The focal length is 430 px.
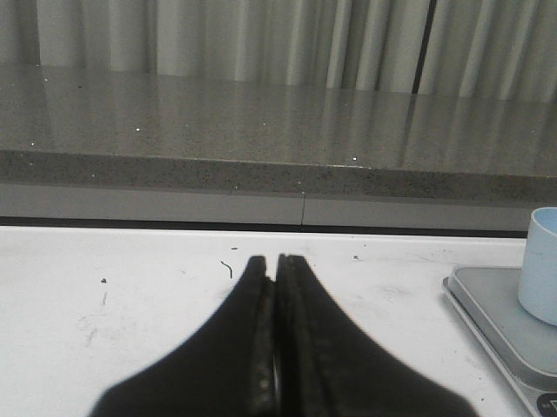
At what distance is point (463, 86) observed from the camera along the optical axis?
3.859 feet

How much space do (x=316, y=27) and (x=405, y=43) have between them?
23.7 centimetres

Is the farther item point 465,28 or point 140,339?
point 465,28

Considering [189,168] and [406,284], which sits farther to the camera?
[189,168]

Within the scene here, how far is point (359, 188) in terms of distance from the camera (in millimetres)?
543

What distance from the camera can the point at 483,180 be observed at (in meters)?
0.554

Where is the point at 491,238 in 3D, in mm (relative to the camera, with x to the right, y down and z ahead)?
(294, 68, 596)

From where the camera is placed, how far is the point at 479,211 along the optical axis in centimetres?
58.1

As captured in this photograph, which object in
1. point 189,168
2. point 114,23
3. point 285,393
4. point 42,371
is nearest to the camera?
point 285,393

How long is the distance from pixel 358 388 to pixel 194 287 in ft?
1.286

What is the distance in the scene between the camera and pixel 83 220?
1.760ft

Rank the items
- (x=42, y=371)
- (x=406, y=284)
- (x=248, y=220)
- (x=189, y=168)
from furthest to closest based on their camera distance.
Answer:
(x=248, y=220) → (x=189, y=168) → (x=406, y=284) → (x=42, y=371)

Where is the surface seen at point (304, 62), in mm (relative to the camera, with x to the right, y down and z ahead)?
(65, -331, 1122)

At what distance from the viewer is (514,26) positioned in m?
1.142

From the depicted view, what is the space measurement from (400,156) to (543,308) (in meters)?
0.274

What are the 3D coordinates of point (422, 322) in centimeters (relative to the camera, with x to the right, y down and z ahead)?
(13.7, 12.8, 41.2)

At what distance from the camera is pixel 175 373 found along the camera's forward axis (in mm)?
63

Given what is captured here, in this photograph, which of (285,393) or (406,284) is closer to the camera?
(285,393)

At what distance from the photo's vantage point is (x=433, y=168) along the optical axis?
0.554 metres

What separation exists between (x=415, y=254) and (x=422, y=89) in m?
0.766

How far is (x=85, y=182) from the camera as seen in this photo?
50.8 cm

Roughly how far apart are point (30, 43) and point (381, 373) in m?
1.227

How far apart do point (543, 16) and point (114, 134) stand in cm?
118.3
